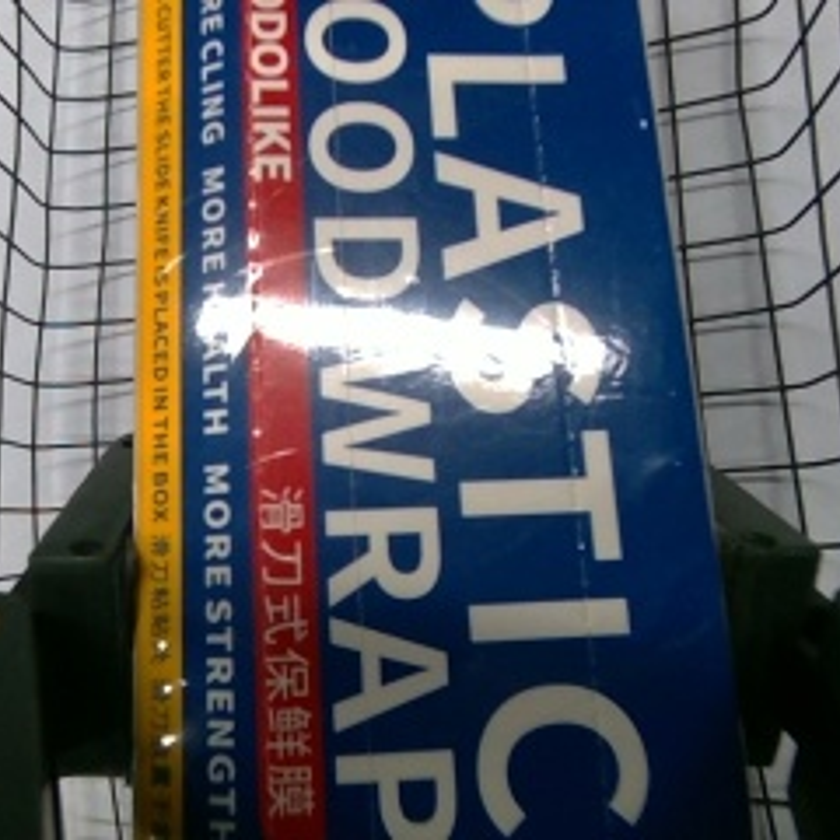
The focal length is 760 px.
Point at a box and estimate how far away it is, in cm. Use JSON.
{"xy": [435, 670], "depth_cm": 5.9}
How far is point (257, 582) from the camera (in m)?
0.062
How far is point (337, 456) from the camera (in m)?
0.062
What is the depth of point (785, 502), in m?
0.126
